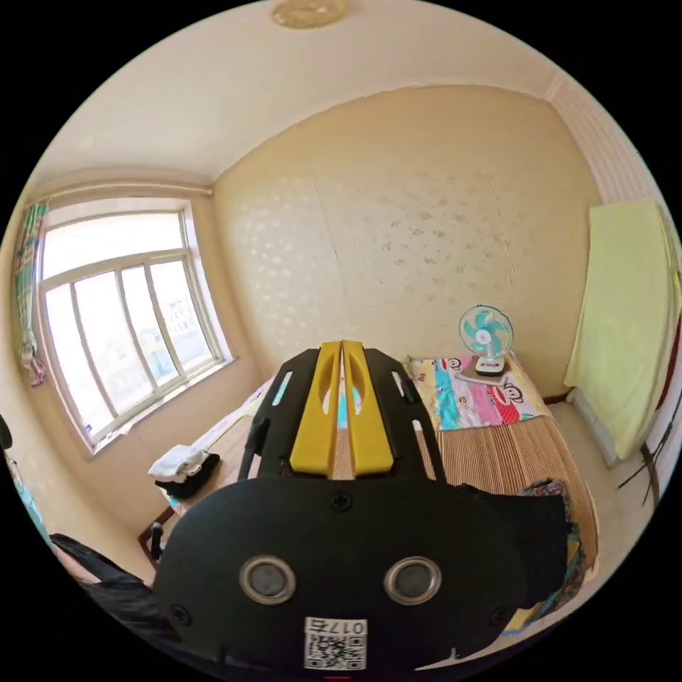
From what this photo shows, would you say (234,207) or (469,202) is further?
(234,207)

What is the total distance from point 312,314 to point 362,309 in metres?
0.49

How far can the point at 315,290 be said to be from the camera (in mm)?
1758

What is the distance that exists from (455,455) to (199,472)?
4.370ft

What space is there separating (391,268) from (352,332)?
650mm

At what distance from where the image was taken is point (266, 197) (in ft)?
5.06

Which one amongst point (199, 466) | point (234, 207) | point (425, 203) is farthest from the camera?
point (234, 207)

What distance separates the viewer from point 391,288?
154.0cm

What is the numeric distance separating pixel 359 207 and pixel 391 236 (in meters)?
0.36

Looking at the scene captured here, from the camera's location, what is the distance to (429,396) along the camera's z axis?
3.921 ft

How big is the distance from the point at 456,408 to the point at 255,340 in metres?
2.09

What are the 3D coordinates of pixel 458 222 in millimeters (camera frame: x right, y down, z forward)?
(880, -941, 1176)

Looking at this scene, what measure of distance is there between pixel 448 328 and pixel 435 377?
43.0 cm

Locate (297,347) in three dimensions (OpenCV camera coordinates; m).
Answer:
(-0.460, 0.007, 2.023)

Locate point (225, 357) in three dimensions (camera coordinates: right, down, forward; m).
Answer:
(-1.337, 0.122, 2.065)

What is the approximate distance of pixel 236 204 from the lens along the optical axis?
1659 mm

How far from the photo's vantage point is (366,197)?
51.89 inches

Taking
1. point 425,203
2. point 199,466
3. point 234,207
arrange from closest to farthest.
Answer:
point 199,466, point 425,203, point 234,207

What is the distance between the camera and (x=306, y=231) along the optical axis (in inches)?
62.01

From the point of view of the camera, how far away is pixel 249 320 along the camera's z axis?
83.96 inches

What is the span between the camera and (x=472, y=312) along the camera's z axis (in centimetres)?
115.3

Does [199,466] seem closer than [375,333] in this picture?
Yes

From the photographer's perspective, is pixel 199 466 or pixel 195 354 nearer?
pixel 199 466
